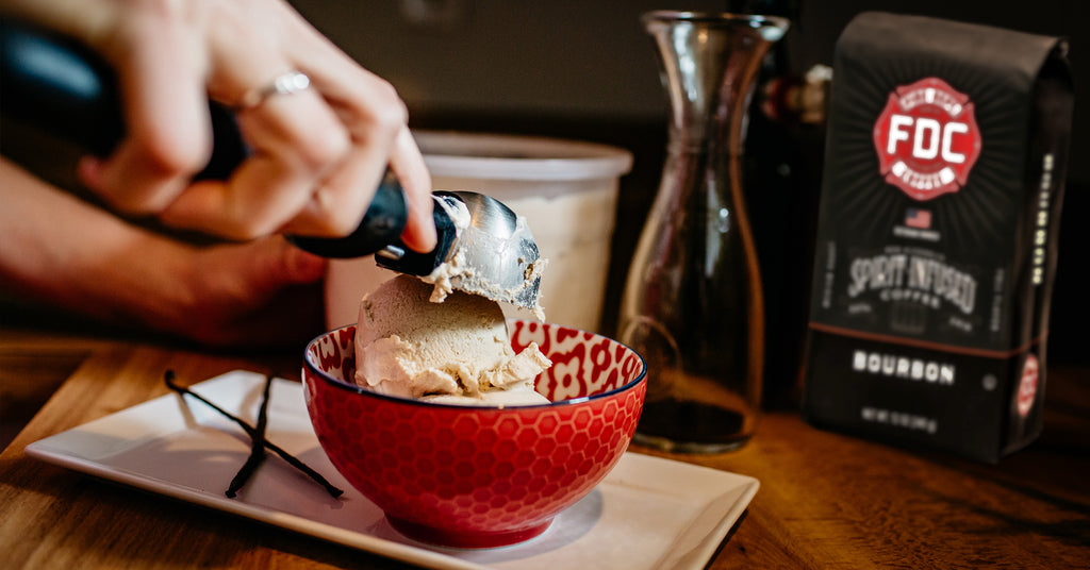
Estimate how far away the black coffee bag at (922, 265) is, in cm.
65.1
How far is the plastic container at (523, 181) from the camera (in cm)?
72.9
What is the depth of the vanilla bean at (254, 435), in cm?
55.4
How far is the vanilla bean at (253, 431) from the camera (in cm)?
56.2
